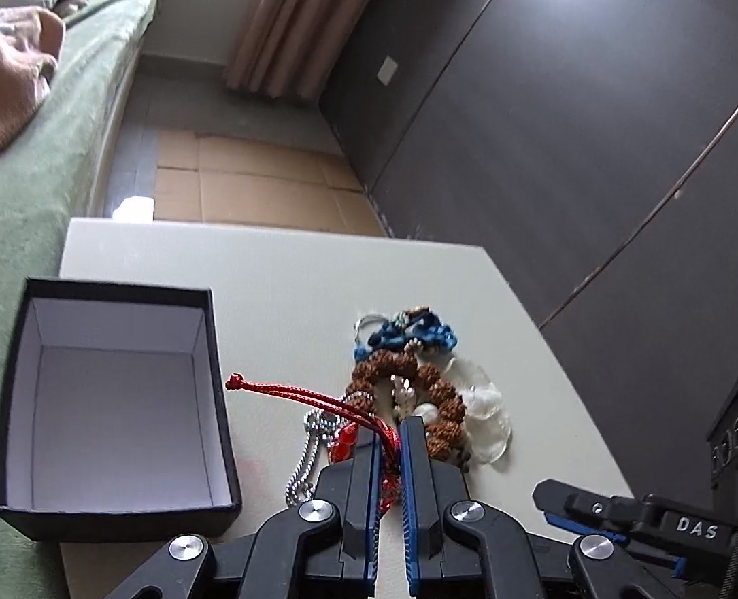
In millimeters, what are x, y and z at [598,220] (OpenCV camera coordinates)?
(431, -154, 699)

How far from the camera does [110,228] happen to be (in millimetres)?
273

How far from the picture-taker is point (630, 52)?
602 millimetres

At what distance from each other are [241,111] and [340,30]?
19.91 inches

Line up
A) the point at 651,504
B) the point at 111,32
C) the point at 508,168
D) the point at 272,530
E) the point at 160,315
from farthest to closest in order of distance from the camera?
the point at 508,168, the point at 111,32, the point at 160,315, the point at 651,504, the point at 272,530

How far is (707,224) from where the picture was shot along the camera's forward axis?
0.516 meters

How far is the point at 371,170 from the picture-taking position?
1.361 metres

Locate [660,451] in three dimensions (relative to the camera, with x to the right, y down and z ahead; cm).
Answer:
(50.7, 26.0, 56.7)

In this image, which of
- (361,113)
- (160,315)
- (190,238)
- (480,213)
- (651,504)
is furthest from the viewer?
(361,113)

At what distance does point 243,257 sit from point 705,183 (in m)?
0.705

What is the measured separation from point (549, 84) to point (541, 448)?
0.799 m

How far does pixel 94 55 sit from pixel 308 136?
1104 millimetres

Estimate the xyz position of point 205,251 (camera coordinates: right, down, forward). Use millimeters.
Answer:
(-126, -38, 305)

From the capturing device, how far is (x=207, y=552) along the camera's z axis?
0.199 feet

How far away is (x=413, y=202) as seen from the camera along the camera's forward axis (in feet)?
3.856

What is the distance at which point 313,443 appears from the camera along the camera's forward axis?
0.241 meters

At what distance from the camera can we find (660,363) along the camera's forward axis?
586mm

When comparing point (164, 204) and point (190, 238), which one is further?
point (164, 204)

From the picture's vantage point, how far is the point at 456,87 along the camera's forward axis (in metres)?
1.024

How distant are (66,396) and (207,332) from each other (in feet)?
0.312

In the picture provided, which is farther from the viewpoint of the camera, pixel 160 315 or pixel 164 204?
pixel 164 204

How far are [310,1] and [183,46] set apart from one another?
0.536 meters

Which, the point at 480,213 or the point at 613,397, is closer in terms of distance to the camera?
the point at 613,397
